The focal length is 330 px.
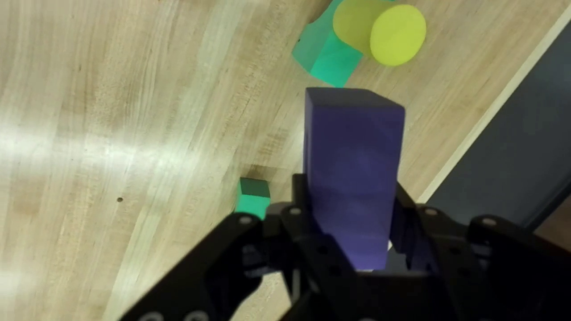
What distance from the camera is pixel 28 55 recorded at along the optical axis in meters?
0.31

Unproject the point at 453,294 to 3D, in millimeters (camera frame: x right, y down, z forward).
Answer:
(39, 31, 77)

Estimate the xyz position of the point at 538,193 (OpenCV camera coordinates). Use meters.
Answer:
(1.624, 0.210, 2.107)

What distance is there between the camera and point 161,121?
14.43 inches

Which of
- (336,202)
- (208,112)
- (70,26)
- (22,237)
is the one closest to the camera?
(336,202)

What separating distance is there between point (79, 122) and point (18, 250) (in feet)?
0.66

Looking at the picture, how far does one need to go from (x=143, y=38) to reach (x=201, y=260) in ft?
0.97

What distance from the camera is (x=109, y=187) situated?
1.289ft

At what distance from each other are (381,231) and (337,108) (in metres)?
0.06

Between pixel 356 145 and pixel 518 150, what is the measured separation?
85.52 inches

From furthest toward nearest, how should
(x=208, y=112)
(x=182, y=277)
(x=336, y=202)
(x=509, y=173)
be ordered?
(x=509, y=173), (x=208, y=112), (x=336, y=202), (x=182, y=277)

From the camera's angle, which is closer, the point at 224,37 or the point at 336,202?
the point at 336,202

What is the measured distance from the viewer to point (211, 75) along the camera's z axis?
1.157ft

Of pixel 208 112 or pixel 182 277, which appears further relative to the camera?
pixel 208 112

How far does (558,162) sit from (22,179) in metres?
2.55

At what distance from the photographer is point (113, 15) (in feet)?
1.01

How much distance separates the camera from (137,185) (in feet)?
1.31

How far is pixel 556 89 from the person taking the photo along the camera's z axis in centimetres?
170.9

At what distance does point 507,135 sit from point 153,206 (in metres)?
1.97

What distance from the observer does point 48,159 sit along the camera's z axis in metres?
0.36

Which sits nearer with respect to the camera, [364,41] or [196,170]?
[364,41]

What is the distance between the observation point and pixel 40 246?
1.358ft

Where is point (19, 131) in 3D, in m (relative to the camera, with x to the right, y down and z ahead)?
(-0.277, -0.030, 0.342)
